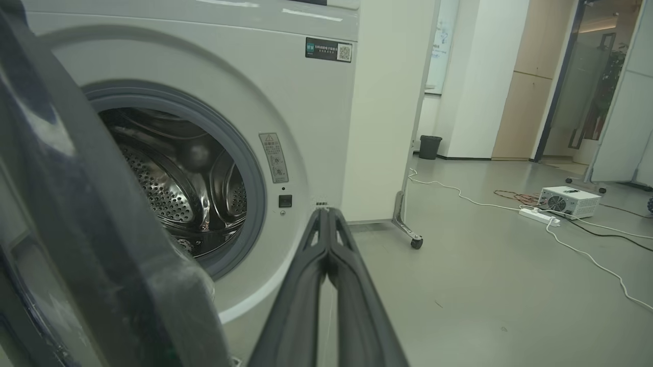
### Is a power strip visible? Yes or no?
yes

